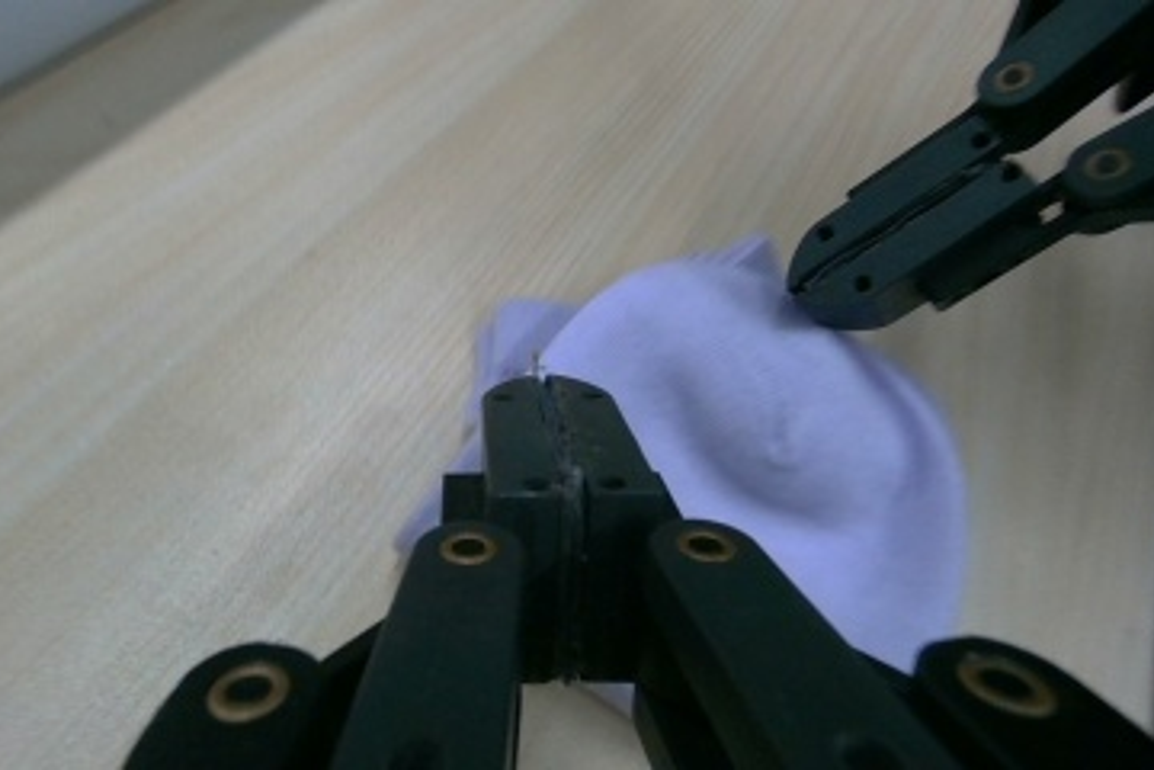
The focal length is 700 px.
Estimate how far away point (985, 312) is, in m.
0.184
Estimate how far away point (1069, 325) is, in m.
0.186
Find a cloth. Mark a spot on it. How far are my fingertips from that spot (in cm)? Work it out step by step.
Where the fingertips would meet: pixel (546, 431), depth ≈ 11.4 cm
Cloth: pixel (790, 434), depth ≈ 11.4 cm
Ahead = object depth - fingertip depth = 11.4 - 11.4 = 0.0 cm
Right of the fingertips ≈ 4.0 cm
Down from the fingertips ≈ 0.1 cm
Total distance = sqrt(ahead^2 + right^2 + down^2) = sqrt(0.0^2 + 4.0^2 + 0.1^2) = 4.0 cm
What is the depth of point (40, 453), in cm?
12.3
